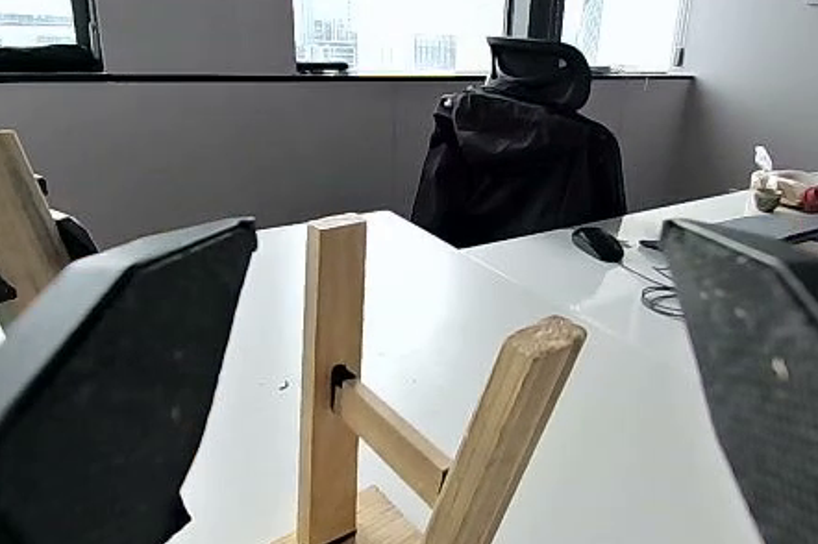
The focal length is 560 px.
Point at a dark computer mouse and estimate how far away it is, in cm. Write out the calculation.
Pixel: (600, 245)
Opposite edges: (575, 231), (623, 255)
Span in pixels = sqrt((623 - 575)**2 + (255 - 231)**2) = 54 px
Physical span ~ 9.0 cm
Distance from the camera = focal length * physical span / span in pixels = 560 * 9.0 / 54 = 93.3 cm
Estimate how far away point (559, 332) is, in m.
0.235
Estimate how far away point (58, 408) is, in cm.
5.7
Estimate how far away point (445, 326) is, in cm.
69.3
